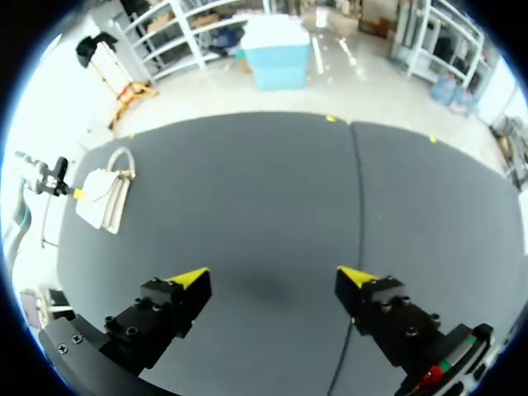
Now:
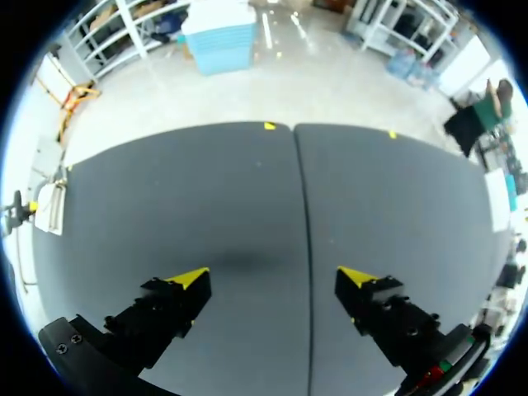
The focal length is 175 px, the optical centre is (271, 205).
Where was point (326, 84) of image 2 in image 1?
[374, 108]
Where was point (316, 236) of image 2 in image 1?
[369, 210]
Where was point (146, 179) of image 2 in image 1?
[216, 147]
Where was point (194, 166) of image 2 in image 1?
[264, 140]
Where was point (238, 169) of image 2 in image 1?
[303, 147]
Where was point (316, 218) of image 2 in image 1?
[370, 194]
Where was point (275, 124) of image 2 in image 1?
[334, 117]
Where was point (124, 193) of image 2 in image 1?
[190, 156]
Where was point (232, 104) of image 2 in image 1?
hidden
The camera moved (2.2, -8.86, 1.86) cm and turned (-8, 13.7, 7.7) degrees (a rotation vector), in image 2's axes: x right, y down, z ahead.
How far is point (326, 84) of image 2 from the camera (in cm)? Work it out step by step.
Match in image 1: (374, 108)
Lens distortion: too large to triangulate
Depth by eye ≈ 132.1 cm
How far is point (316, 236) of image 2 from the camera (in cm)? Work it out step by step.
Match in image 1: (369, 210)
Lens distortion: too large to triangulate
Depth by eye ≈ 24.4 cm
